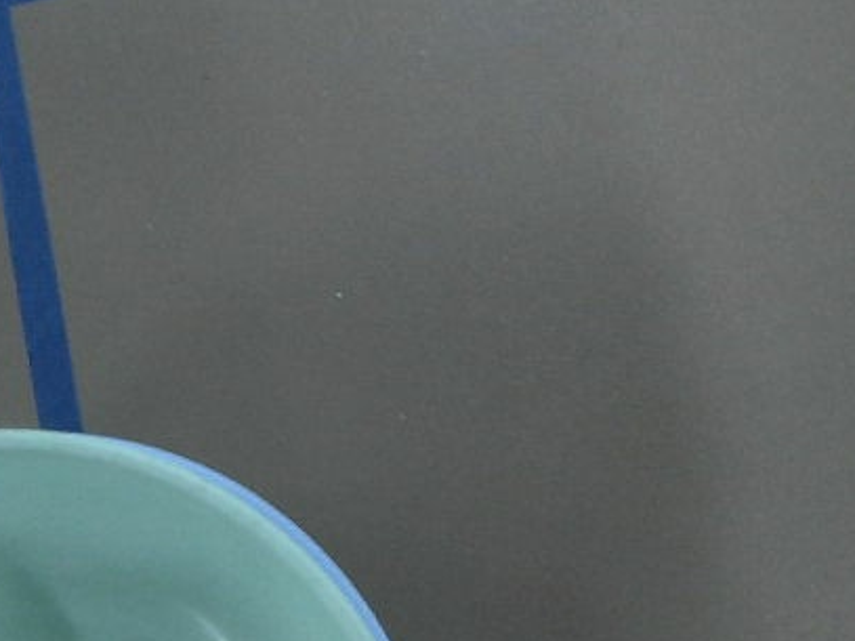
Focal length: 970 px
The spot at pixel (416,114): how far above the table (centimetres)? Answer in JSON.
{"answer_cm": 0.0}
